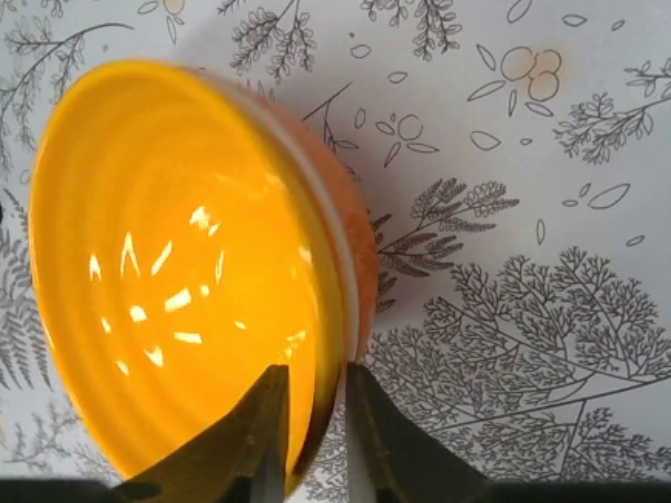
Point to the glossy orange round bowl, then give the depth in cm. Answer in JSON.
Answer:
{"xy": [185, 263], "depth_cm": 20.2}

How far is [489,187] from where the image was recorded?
7.31 inches

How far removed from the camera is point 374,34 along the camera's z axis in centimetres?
19.4

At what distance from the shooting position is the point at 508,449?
0.200 m

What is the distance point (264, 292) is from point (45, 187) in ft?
0.242

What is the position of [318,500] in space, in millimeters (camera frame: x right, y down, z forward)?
(-7, 104, 246)

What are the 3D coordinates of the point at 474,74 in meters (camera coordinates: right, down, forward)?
(0.040, -0.051, 0.181)

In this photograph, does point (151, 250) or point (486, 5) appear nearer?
point (486, 5)

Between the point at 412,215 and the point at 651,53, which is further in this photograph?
the point at 412,215

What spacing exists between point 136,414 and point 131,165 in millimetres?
80

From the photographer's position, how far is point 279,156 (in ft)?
0.437

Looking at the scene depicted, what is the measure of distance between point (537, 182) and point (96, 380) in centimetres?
15.2

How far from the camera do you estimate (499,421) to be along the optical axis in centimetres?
19.9

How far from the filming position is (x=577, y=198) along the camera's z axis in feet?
0.571

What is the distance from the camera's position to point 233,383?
0.640 feet

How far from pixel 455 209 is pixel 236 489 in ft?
0.448

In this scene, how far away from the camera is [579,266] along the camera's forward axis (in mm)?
177
